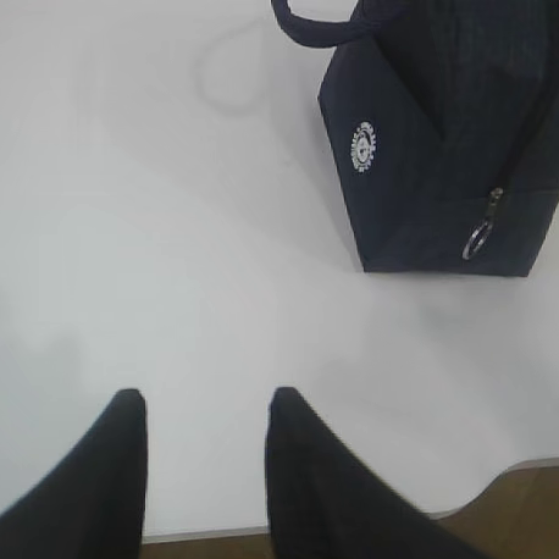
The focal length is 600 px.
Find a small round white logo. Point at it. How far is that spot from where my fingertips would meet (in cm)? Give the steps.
Where the fingertips would meet: at (208, 450), depth ≈ 12.0 cm
Small round white logo: at (364, 139), depth ≈ 41.4 cm
Forward = object depth − fingertip depth = 41.4 − 12.0 = 29.4 cm
Right of the fingertips ≈ 11.3 cm
Down from the fingertips ≈ -12.7 cm
Distance = √(forward² + right² + down²) = √(29.4² + 11.3² + (-12.7)²) = 34.0 cm
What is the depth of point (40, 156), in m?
0.501
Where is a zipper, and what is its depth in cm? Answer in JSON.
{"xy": [557, 18], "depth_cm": 28.3}
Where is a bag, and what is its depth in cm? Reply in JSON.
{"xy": [452, 100], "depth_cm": 30.8}
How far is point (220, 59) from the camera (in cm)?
59.0
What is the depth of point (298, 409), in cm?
10.9
